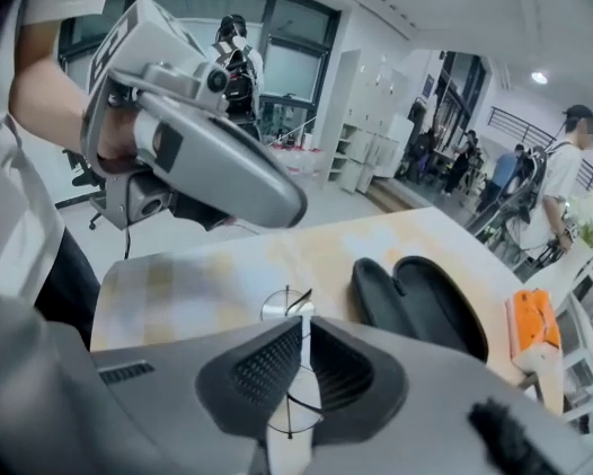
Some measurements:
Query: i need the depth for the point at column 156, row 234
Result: Roughly 132.4 cm from the viewpoint.
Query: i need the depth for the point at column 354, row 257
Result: Roughly 24.2 cm from the viewpoint.
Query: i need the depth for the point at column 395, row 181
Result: Roughly 255.8 cm from the viewpoint.
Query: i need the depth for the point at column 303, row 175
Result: Roughly 232.6 cm from the viewpoint.
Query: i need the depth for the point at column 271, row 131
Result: Roughly 227.8 cm from the viewpoint.
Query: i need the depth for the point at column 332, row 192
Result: Roughly 232.1 cm from the viewpoint.
